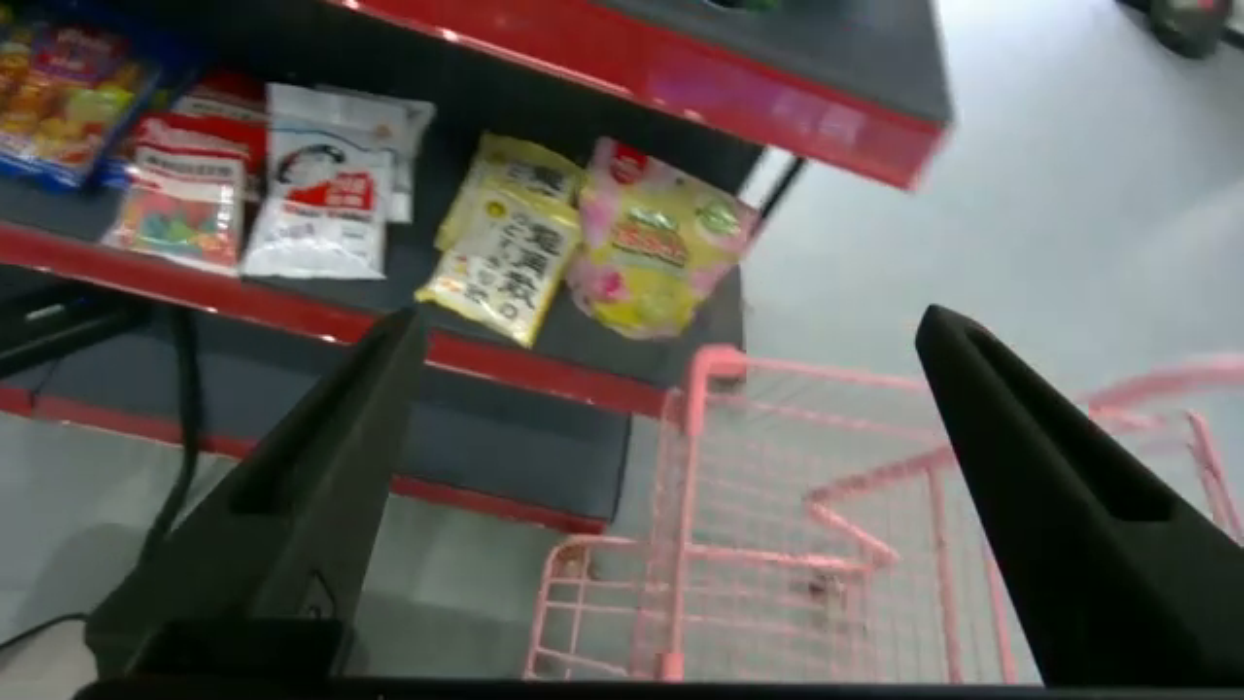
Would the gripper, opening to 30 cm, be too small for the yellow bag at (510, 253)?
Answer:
No
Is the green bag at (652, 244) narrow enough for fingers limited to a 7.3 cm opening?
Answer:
No
